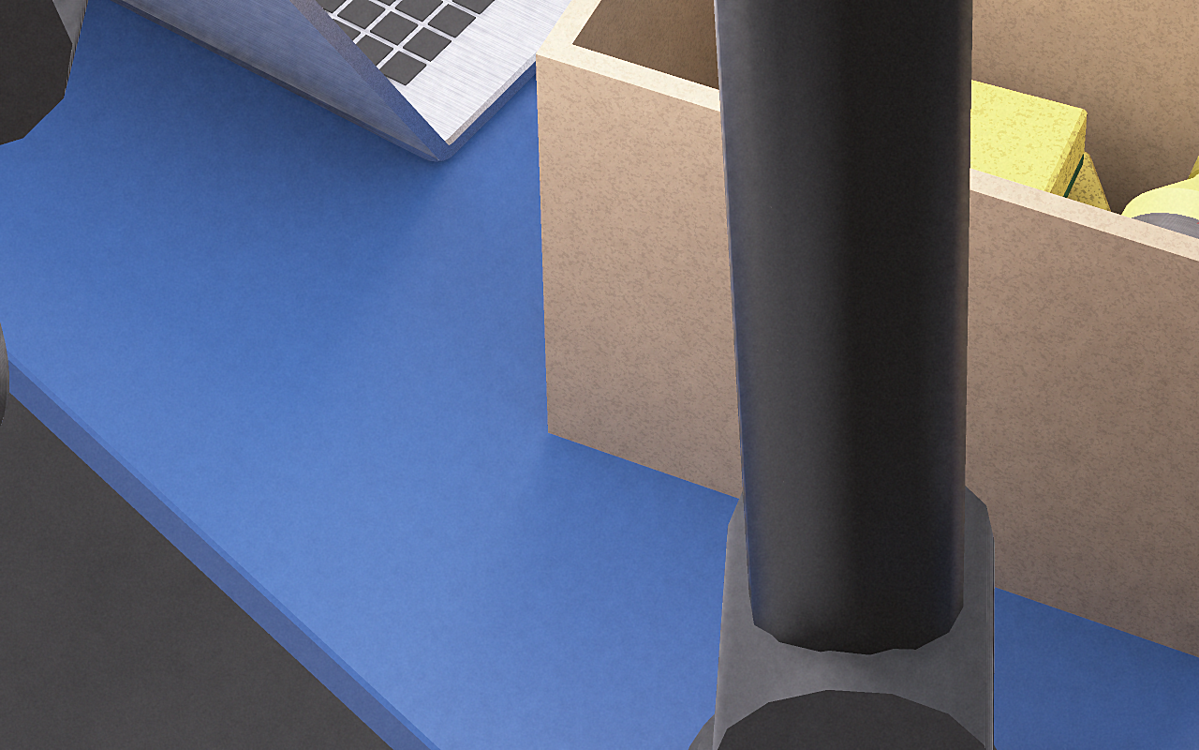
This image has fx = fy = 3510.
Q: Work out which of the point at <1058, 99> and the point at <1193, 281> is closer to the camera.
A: the point at <1193, 281>
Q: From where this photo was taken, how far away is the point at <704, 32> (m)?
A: 1.47 metres
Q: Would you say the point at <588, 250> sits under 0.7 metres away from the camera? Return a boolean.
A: false
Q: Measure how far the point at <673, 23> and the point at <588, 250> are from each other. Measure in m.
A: 0.11 metres
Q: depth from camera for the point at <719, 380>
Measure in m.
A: 1.40 metres
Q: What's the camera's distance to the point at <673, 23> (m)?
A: 1.43 metres
